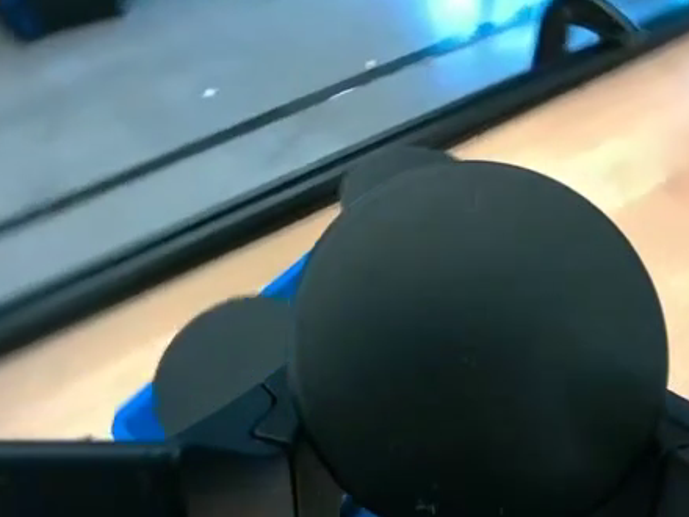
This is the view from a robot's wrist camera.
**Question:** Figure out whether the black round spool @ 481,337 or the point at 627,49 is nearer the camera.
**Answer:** black round spool @ 481,337

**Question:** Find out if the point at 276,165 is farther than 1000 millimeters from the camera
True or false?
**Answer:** True

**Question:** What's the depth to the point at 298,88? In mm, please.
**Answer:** 1889

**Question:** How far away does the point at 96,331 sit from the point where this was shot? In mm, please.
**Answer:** 268

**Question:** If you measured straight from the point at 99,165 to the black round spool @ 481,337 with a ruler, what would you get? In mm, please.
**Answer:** 1869

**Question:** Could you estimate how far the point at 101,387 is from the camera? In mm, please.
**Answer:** 248

